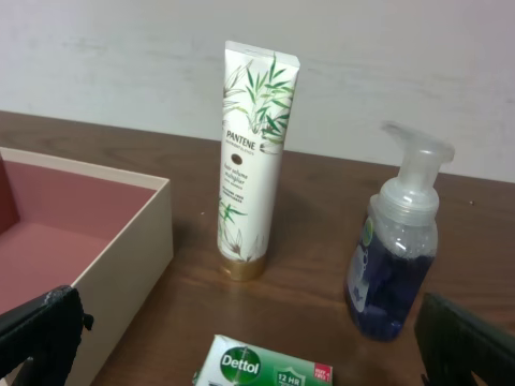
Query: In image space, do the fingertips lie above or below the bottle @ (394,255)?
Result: The fingertips appear below the bottle @ (394,255) in the picture.
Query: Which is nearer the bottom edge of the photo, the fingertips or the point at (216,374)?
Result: The point at (216,374) is nearer the bottom of the photo than the fingertips.
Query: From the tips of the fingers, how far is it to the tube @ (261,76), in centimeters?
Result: Approximately 19.5 centimeters.
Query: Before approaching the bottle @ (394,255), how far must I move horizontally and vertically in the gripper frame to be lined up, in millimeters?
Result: Move 107 millimeters to the right and 75 millimeters down.
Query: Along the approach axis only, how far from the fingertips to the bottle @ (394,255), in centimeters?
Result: Looks like 13.7 centimeters.
